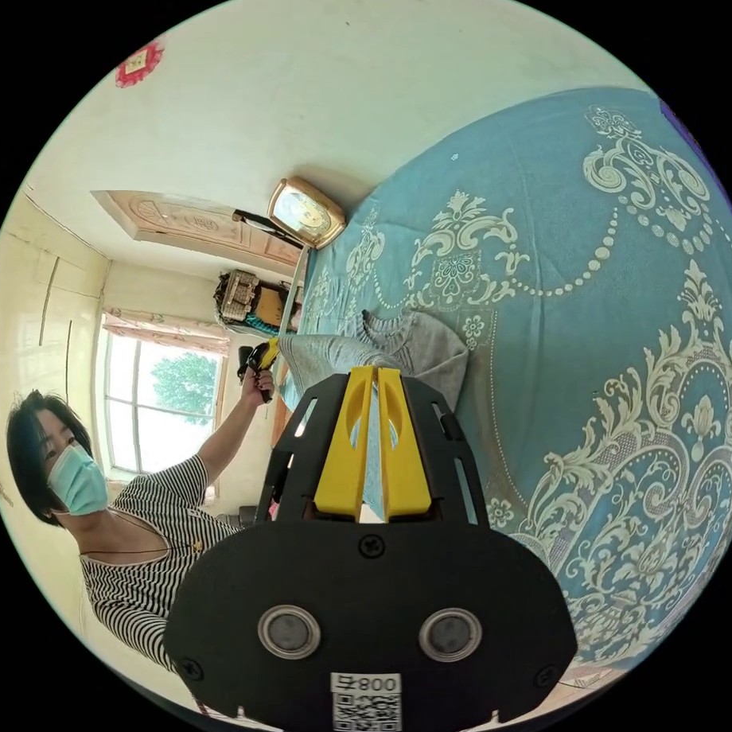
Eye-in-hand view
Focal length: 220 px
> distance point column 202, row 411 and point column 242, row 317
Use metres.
1.72 metres
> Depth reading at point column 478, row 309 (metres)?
0.30 metres
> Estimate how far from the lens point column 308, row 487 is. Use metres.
0.06 metres
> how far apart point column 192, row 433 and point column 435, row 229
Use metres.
3.86 metres
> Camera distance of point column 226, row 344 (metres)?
2.63 metres
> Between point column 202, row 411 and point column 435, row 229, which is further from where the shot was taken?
Point column 202, row 411
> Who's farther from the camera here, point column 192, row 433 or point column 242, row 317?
Point column 192, row 433
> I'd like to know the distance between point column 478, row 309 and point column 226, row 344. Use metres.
3.10 metres
